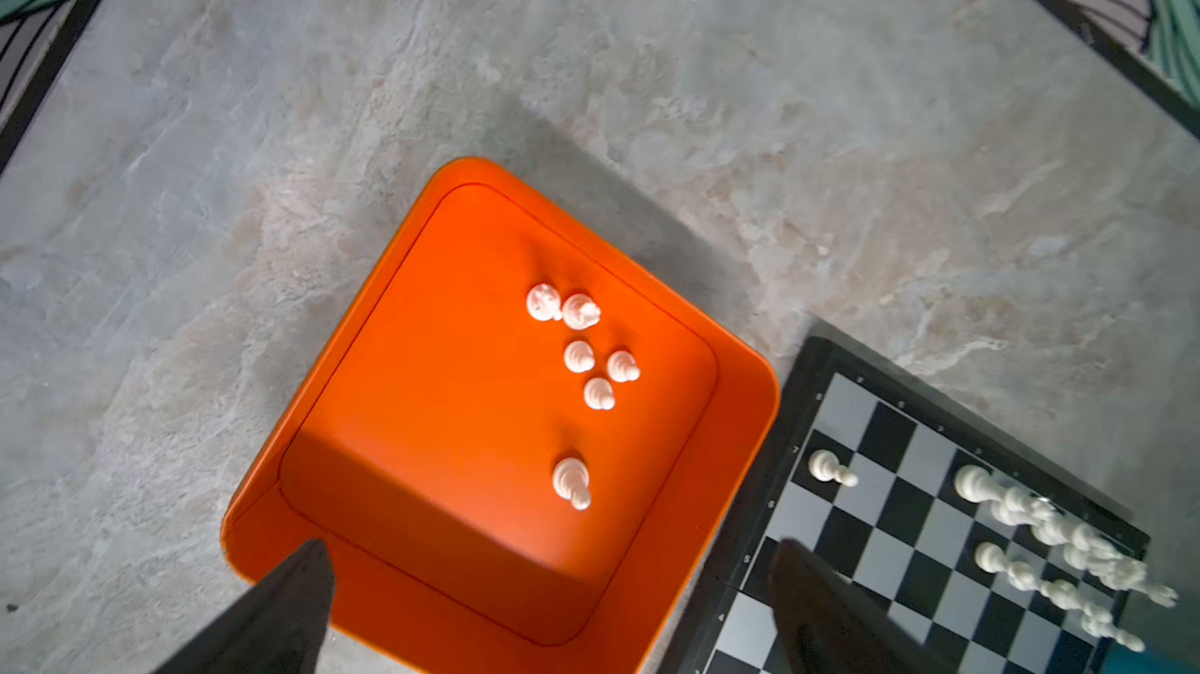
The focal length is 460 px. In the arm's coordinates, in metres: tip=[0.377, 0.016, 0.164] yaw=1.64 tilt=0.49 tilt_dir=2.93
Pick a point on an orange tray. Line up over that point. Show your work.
Orange tray: pixel (512, 593)
Spot straight below the gripper: (503, 402)
Error right in the picture ≈ 0.004 m
Error up in the picture ≈ -0.098 m
Picture right, in the arm's axes = (cos(yaw), sin(yaw)) = (cos(1.64), sin(1.64)) = (-0.069, 0.998)
Picture up, in the arm's axes = (-sin(yaw), cos(yaw)) = (-0.998, -0.069)
Move = error right × picture right + error up × picture up = 0.004 × (-0.069, 0.998) + (-0.098) × (-0.998, -0.069) = (0.098, 0.011) m
New position = tip + move = (0.377, 0.016) + (0.098, 0.011) = (0.475, 0.027) m
Distance to move = √(0.098² + 0.011²) = 0.099 m
Lined up before moving (within 0.02 m)? 0.099 ≥ 0.02, so no
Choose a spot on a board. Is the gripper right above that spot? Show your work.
Board: pixel (896, 531)
Spot straight below the gripper: (503, 402)
Error right in the picture ≈ 0.233 m
Error up in the picture ≈ -0.079 m
Picture right, in the arm's axes = (cos(yaw), sin(yaw)) = (cos(1.64), sin(1.64)) = (-0.069, 0.998)
Picture up, in the arm's axes = (-sin(yaw), cos(yaw)) = (-0.998, -0.069)
Move = error right × picture right + error up × picture up = 0.233 × (-0.069, 0.998) + (-0.079) × (-0.998, -0.069) = (0.063, 0.238) m
New position = tip + move = (0.377, 0.016) + (0.063, 0.238) = (0.440, 0.254) m
Distance to move = √(0.063² + 0.238²) = 0.246 m
Lined up (within 0.02 m)? 0.246 ≥ 0.02, so no
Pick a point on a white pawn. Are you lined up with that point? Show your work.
White pawn: pixel (824, 463)
Spot straight below the gripper: (503, 402)
Error right in the picture ≈ 0.178 m
Error up in the picture ≈ -0.035 m
Picture right, in the arm's axes = (cos(yaw), sin(yaw)) = (cos(1.64), sin(1.64)) = (-0.069, 0.998)
Picture up, in the arm's axes = (-sin(yaw), cos(yaw)) = (-0.998, -0.069)
Move = error right × picture right + error up × picture up = 0.178 × (-0.069, 0.998) + (-0.035) × (-0.998, -0.069) = (0.023, 0.180) m
New position = tip + move = (0.377, 0.016) + (0.023, 0.180) = (0.400, 0.196) m
Distance to move = √(0.023² + 0.180²) = 0.181 m
Lined up (within 0.02 m)? 0.181 ≥ 0.02, so no
